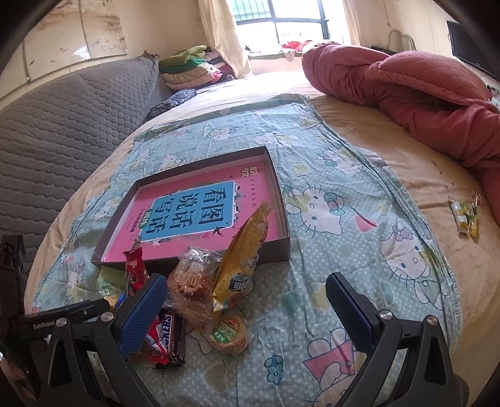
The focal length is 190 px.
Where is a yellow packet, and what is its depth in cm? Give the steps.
Pixel: (237, 267)
Edges: (225, 252), (255, 264)
Span in the image = √((255 - 225)² + (264 - 252)²) = 32 px
Real span ≈ 3.0 cm
Depth = focal length × real span / span in the image = 190 × 3.0 / 32 = 17.8 cm
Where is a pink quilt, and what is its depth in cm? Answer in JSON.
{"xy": [347, 74], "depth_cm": 48.2}
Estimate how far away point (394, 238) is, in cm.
19.1
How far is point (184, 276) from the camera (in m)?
0.160
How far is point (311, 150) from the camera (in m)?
0.366
